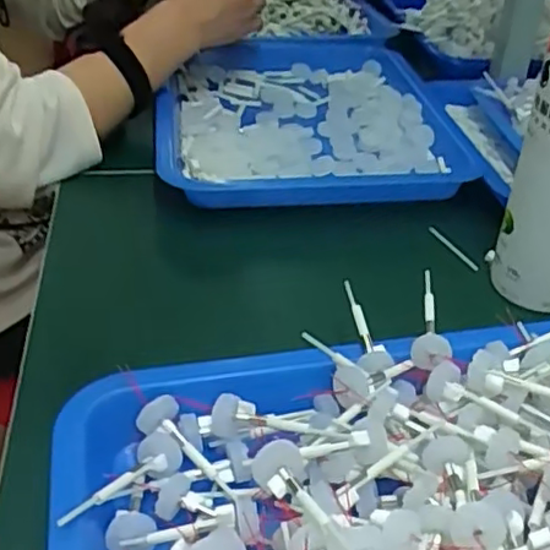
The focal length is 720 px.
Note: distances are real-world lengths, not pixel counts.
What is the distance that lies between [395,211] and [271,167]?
0.112 m

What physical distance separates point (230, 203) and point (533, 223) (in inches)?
9.07

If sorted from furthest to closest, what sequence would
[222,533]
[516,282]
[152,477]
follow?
[516,282]
[152,477]
[222,533]

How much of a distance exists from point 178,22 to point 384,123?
0.675ft

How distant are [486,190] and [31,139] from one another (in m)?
0.356

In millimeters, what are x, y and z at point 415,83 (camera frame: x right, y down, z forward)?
(154, -208, 786)

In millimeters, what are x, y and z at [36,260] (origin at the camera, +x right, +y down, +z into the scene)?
(-256, -15, 818)

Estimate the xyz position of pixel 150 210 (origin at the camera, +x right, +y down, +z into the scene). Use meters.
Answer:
(-0.099, -0.052, 0.601)

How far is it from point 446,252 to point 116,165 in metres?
0.279

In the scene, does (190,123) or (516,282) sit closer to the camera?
(516,282)

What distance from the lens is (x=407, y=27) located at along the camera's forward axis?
2.873 feet

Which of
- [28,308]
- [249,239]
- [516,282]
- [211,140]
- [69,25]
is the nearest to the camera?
[516,282]

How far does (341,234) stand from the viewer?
0.566m

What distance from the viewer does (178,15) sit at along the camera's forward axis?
2.153 ft

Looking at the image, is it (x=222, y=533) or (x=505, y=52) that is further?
(x=505, y=52)

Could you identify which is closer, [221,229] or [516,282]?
[516,282]

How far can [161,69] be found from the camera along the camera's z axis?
0.668m

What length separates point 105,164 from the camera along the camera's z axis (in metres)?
0.608

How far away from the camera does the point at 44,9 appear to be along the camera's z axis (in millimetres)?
916

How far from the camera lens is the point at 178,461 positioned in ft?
1.132

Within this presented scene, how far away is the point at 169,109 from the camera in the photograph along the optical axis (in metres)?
0.674

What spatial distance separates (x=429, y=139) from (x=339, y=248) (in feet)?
0.597

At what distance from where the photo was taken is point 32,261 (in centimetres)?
81.4
